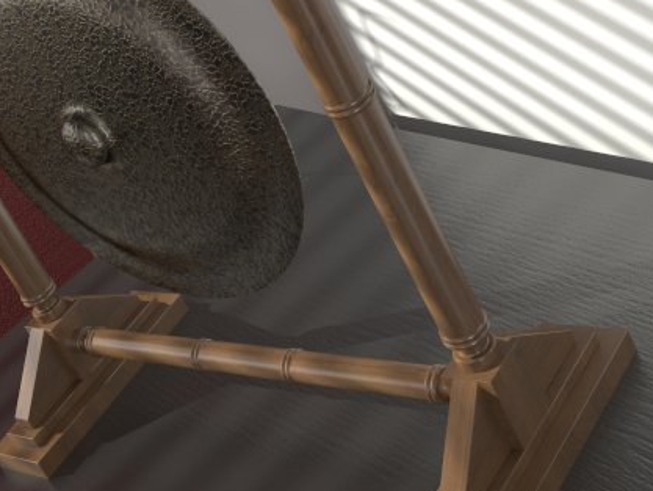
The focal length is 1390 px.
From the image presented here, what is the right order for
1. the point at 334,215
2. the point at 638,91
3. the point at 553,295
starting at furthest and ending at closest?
the point at 334,215 > the point at 638,91 > the point at 553,295

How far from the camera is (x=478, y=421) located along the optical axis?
78 centimetres

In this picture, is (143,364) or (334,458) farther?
(143,364)

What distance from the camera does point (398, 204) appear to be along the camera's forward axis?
731 mm

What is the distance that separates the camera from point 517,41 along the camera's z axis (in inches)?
43.3

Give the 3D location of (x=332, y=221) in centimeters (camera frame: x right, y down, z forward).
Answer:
(0, -2, 112)

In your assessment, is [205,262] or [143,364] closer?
[205,262]

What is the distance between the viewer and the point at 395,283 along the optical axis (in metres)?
1.02

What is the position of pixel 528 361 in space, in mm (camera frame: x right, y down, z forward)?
(111, 63, 804)

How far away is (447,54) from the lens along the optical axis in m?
1.18

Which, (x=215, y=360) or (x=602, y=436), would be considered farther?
(x=215, y=360)

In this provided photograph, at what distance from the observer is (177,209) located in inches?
32.8

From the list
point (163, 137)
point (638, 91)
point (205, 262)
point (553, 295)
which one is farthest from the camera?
point (638, 91)

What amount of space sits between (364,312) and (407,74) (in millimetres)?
317

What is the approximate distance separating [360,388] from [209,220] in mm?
140

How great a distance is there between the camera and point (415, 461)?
0.87m

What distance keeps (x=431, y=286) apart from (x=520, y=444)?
11 cm

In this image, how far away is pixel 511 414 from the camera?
793mm

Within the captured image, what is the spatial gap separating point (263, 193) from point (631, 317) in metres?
0.25

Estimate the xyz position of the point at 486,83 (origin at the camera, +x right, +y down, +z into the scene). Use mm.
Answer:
(132, -134, 1171)

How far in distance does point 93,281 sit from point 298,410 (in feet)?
1.08

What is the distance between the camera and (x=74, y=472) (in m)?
1.01

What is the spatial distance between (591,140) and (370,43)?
0.78 ft
